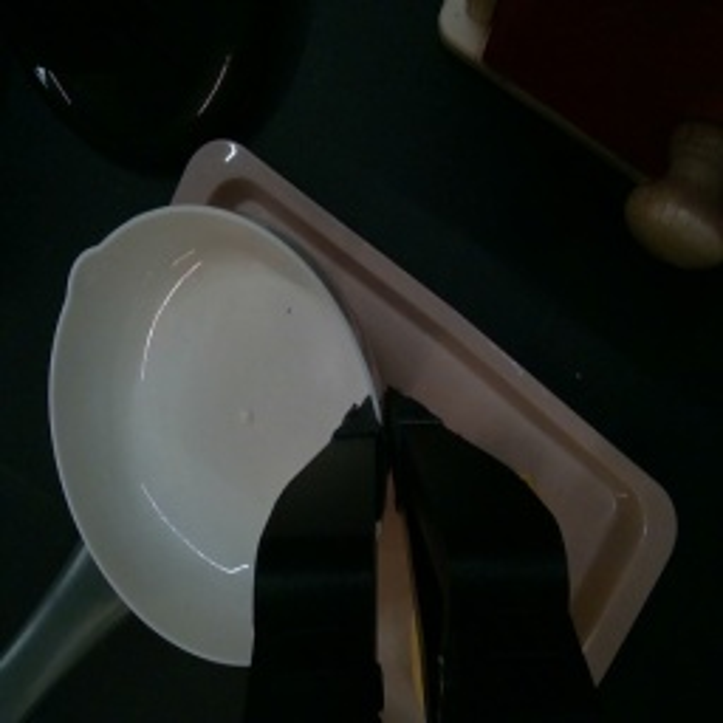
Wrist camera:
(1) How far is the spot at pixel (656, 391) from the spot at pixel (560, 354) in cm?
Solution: approximately 3.9cm
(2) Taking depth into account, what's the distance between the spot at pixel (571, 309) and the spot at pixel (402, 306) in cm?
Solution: approximately 6.8cm
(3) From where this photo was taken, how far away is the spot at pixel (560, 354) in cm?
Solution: approximately 18.1cm
